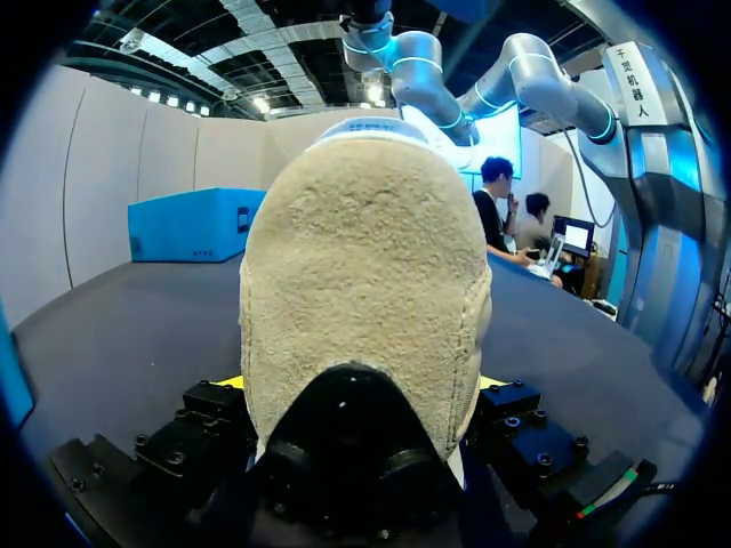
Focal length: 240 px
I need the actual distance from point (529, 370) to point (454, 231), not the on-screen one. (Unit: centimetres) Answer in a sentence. The distance from point (529, 370) to point (454, 231) is 16.1 centimetres.
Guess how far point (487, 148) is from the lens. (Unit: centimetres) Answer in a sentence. Point (487, 148) sits 147.6 centimetres from the camera.
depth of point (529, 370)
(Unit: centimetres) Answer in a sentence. In camera coordinates, point (529, 370) has a depth of 14.8 centimetres.
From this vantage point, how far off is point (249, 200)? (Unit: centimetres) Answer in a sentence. Relative to the camera, point (249, 200) sits at a depth of 49.3 centimetres.
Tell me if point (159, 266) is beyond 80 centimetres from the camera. No.
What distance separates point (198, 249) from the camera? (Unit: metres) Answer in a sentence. The estimated depth of point (198, 249) from the camera is 0.388 metres.
